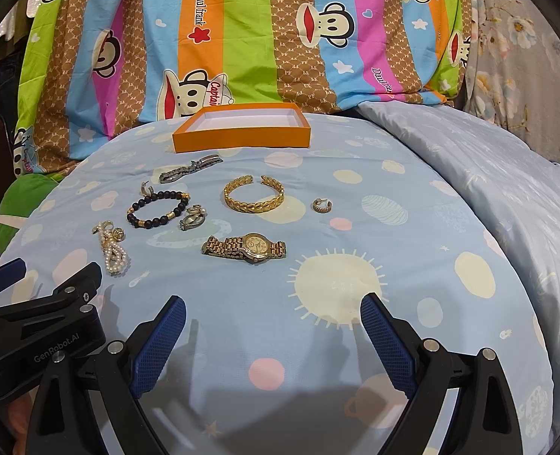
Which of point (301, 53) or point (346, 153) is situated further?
point (301, 53)

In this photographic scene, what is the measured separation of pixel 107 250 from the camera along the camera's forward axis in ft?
0.526

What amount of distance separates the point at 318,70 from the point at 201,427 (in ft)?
2.415

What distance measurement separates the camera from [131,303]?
0.134m

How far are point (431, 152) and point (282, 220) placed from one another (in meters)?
0.290

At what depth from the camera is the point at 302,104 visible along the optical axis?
0.550 meters

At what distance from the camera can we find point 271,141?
12.66 inches

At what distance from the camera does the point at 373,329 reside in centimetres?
9.8

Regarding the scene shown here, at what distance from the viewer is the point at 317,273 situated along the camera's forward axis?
159 millimetres

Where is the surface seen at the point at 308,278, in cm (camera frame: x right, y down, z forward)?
(1.9, 3.5, 15.6)

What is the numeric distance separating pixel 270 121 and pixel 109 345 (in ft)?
1.496

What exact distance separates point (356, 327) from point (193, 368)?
99 mm

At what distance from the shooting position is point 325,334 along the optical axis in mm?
125

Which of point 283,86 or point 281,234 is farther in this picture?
point 283,86

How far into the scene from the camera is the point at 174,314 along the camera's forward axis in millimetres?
95

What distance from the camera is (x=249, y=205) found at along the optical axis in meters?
0.206

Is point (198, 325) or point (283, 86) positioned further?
point (283, 86)

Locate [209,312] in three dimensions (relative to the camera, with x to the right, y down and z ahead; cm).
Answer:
(-4.4, 5.3, 13.5)

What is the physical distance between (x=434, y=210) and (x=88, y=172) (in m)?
0.530

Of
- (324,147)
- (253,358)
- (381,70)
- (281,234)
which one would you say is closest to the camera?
(253,358)

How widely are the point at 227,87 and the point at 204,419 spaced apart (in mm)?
670

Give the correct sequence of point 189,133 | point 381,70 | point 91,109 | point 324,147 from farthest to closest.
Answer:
point 381,70, point 91,109, point 324,147, point 189,133

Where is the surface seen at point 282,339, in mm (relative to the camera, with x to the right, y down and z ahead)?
(2, 64, 123)
